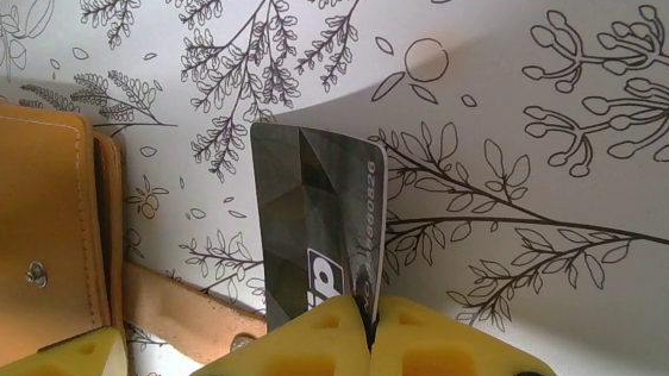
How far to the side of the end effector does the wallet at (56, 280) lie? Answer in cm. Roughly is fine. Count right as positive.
-10

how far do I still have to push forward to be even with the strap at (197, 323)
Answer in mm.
34

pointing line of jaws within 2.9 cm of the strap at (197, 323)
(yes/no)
no

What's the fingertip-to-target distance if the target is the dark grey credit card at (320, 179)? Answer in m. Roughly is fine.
0.03

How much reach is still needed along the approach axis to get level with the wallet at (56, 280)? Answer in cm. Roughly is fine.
4

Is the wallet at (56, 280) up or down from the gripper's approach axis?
down

